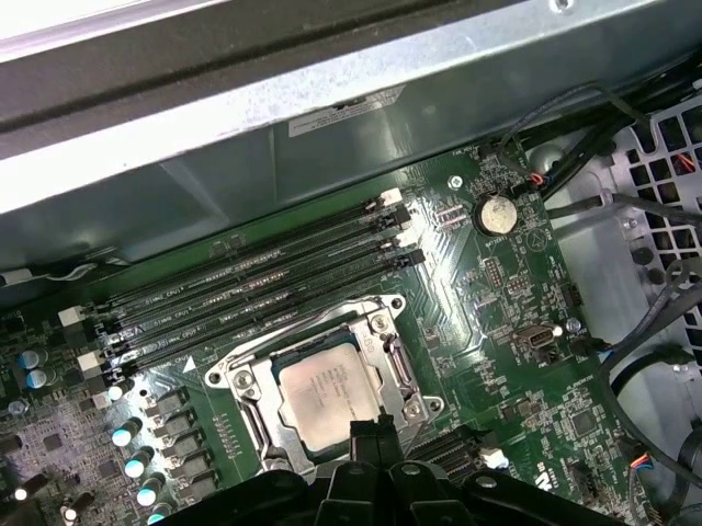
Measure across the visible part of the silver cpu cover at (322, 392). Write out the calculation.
Physical size: about 8.2 cm
Endpoints: (246, 422), (407, 360)
Size in the image = sqrt((407 - 246)^2 + (422 - 360)^2) = 173 px
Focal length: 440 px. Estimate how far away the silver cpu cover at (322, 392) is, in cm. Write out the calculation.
Distance from the camera = focal length * physical size / size in the image = 440 * 8.2 / 173 = 20.9 cm
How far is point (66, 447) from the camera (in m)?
0.193
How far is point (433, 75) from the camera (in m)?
0.070
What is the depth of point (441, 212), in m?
0.224
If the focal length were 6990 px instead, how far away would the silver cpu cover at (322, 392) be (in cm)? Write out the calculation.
Distance from the camera = focal length * physical size / size in the image = 6990 * 8.2 / 173 = 331.3 cm
